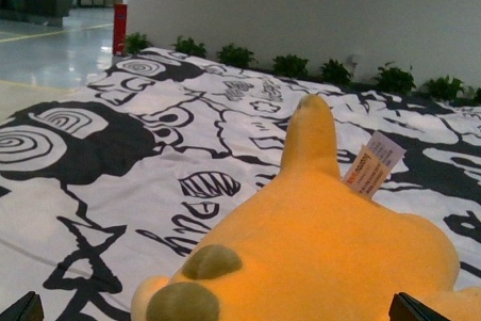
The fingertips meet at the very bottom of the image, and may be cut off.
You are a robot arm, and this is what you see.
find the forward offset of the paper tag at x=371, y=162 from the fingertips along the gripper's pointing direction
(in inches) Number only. 5.9
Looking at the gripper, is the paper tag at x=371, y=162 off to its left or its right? right
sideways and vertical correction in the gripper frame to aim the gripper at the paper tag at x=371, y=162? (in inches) right: 4.1, then down: 1.0
